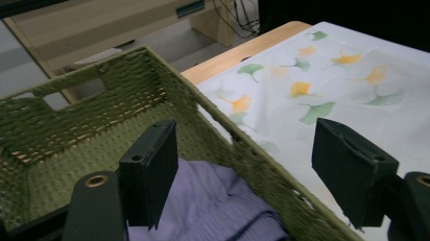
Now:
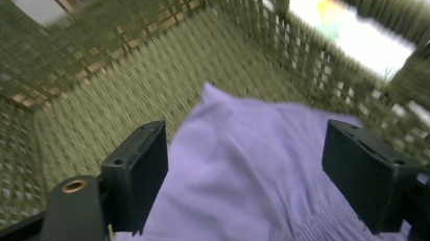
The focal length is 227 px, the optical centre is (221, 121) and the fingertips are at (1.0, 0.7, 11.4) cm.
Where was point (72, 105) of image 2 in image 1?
[60, 163]
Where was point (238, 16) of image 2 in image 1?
[183, 109]
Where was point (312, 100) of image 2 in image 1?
[220, 161]
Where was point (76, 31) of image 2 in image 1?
[76, 115]
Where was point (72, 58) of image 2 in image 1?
[69, 131]
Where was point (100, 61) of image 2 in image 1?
[88, 133]
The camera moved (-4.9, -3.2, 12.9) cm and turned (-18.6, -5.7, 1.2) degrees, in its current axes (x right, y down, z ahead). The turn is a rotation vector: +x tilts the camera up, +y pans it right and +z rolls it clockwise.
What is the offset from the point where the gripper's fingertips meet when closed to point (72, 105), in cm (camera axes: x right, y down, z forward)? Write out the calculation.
Same point in image 1: (60, 163)
Lens distortion: small
Without the rotation = (60, 163) rotated by (18.6, 5.7, -1.2) degrees = (93, 91)
Disparity in x = 93 − 72 = 21 px
Pixels from centre = 93 − 221 = -128 px
Depth = (focal length × move right − pixels from centre × move ahead) ÷ disparity = (227 × (-4.9) − (-128) × 12.9) ÷ 21 = (-1112.3 − (-1651.2)) ÷ 21 = 538.9 ÷ 21 = 25.7 cm
Right of the camera = (x − centre x) × depth ÷ focal length = (72 − 221) × 25.7 ÷ 227 = -16.9 cm
Down from the camera = (y − centre y) × depth ÷ focal length = (105 − 121) × 25.7 ÷ 227 = -1.8 cm
Offset = (right, down, depth) − fingertips = (-16.9, -1.8, 25.7) − (1.0, 0.7, 11.4) = (-17.9, -2.5, 14.3) cm
Would the fingertips close on that exact spot? no
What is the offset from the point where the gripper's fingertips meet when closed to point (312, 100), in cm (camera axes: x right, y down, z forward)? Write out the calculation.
Same point in image 1: (220, 161)
Lens distortion: small
Without the rotation = (220, 161) rotated by (18.6, 5.7, -1.2) degrees = (243, 86)
Disparity in x = 243 − 312 = -69 px
Pixels from centre = 243 − 221 = 22 px
Depth = (focal length × move right − pixels from centre × move ahead) ÷ disparity = (227 × (-4.9) − 22 × 12.9) ÷ (-69) = (-1112.3 − 283.8) ÷ (-69) = -1396.1 ÷ (-69) = 20.2 cm
Right of the camera = (x − centre x) × depth ÷ focal length = (312 − 221) × 20.2 ÷ 227 = 8.1 cm
Down from the camera = (y − centre y) × depth ÷ focal length = (100 − 121) × 20.2 ÷ 227 = -1.9 cm
Offset = (right, down, depth) − fingertips = (8.1, -1.9, 20.2) − (1.0, 0.7, 11.4) = (7.1, -2.6, 8.8) cm
Would the fingertips close on that exact spot? no
